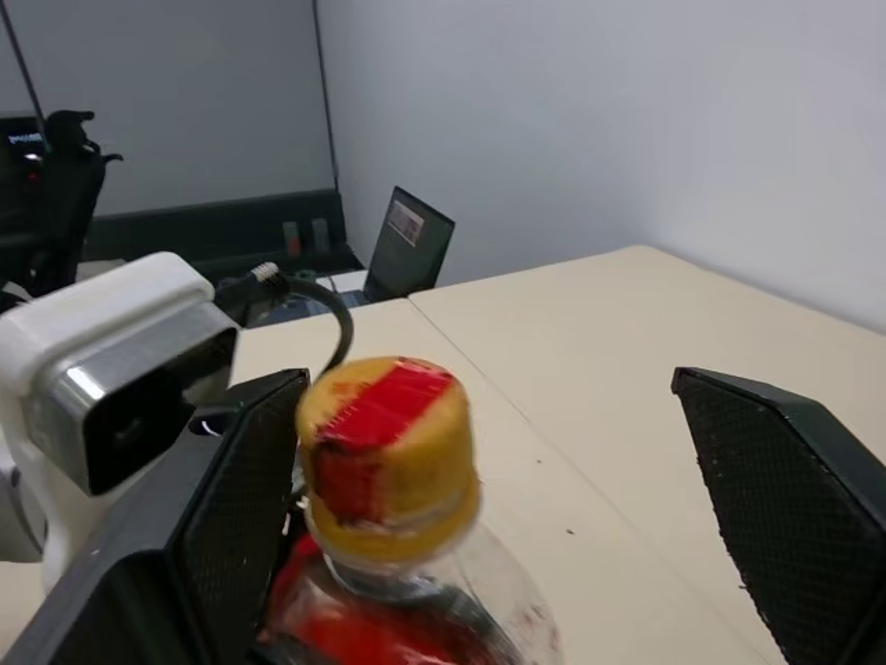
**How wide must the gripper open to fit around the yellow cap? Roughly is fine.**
The physical width of the yellow cap comes out to 0.03 metres.

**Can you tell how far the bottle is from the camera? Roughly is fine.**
The estimated depth of the bottle from the camera is 0.10 metres.

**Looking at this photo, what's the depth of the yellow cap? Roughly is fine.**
From the lens, the yellow cap is about 0.09 metres away.

